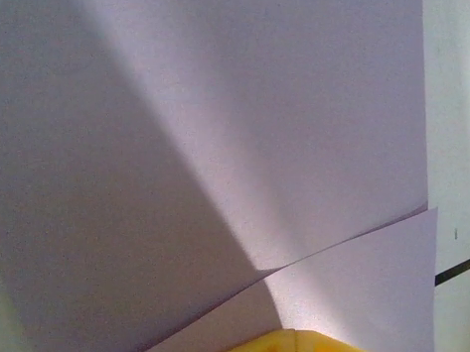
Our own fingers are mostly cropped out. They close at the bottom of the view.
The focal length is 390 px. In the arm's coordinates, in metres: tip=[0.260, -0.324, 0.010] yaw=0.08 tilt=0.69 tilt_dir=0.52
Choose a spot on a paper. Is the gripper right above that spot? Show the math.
Paper: at (363, 292)
Where the gripper would land: (287, 347)
Offset right in the image ≈ 0.025 m
Offset up in the image ≈ 0.008 m
Image right, in the arm's axes = (cos(yaw), sin(yaw)) = (cos(0.08), sin(0.08)) = (0.997, 0.080)
Image up, in the arm's axes = (-sin(yaw), cos(yaw)) = (-0.080, 0.997)
Move = offset right × image right + offset up × image up = 0.025 × (0.997, 0.080) + 0.008 × (-0.080, 0.997) = (0.024, 0.010) m
Target = tip + move = (0.260, -0.324) + (0.024, 0.010) = (0.284, -0.314) m
Distance to move = √(0.024² + 0.010²) = 0.026 m
Lined up (within 0.02 m)? 0.026 ≥ 0.02, so no
